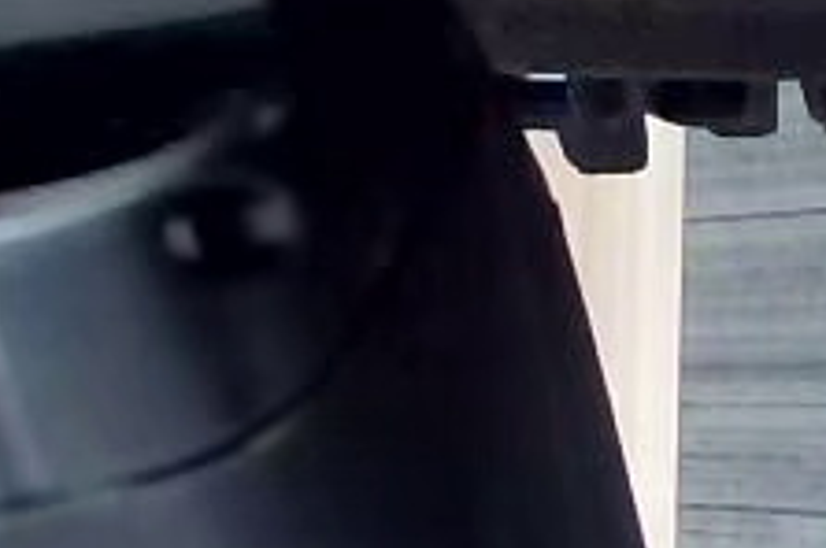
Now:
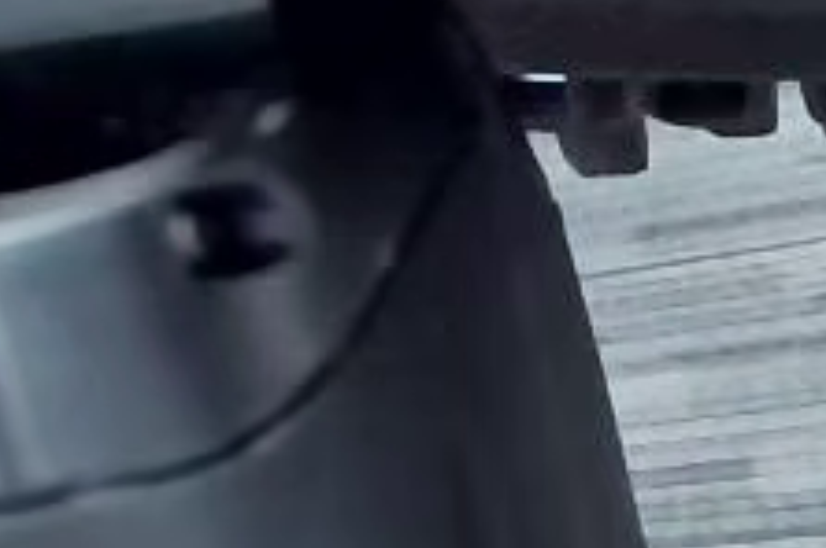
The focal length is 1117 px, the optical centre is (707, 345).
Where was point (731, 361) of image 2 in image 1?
out of view
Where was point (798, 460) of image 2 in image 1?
out of view
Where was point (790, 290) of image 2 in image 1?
out of view
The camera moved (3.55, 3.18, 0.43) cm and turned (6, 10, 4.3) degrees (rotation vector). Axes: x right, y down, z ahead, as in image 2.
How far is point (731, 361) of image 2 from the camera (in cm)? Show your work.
Same point in image 1: out of view, so can't triangulate
Depth by eye ≈ 63.7 cm
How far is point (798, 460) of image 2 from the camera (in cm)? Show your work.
Same point in image 1: out of view, so can't triangulate
Depth by eye ≈ 61.9 cm
